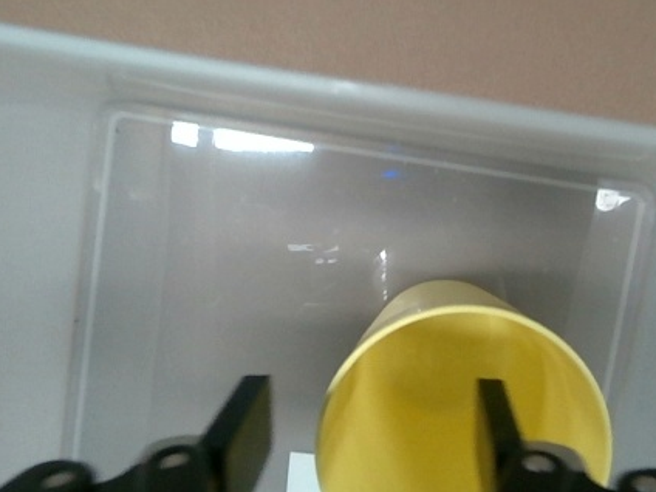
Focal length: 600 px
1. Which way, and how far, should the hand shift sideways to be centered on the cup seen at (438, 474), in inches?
Should be 0.8 inches right.
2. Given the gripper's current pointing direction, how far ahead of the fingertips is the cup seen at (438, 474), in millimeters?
34 millimeters from the fingertips.
